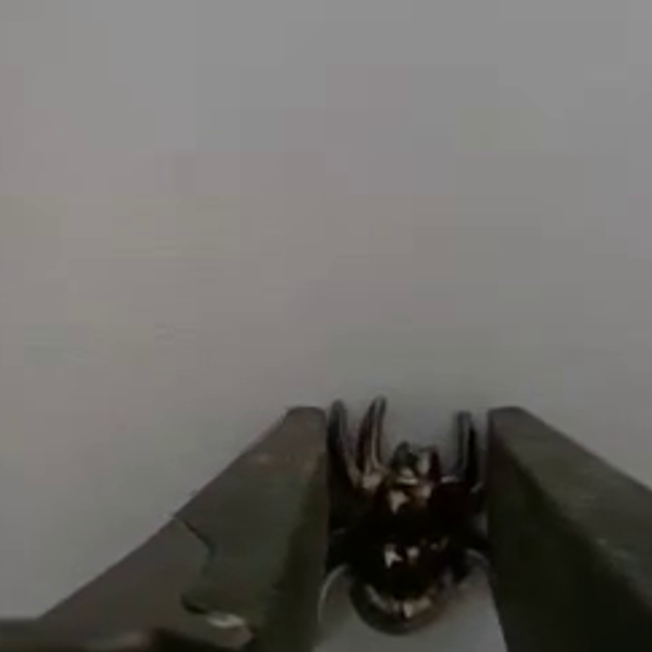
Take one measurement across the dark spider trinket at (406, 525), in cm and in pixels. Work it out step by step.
True span ≈ 2.1 cm
Opposite edges: (405, 442), (409, 628)
Apparent span = √((409 − 405)² + (628 − 442)²) = 186 px
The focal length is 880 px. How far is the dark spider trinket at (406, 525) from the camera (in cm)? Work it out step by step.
Distance from the camera = focal length × true span ÷ apparent span = 880 × 2.1 ÷ 186 = 9.9 cm
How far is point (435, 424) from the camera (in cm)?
10.6
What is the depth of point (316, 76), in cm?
11.2
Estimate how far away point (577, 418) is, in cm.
10.5
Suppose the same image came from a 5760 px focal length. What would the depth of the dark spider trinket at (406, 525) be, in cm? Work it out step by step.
Distance from the camera = focal length × true span ÷ apparent span = 5760 × 2.1 ÷ 186 = 65.0 cm
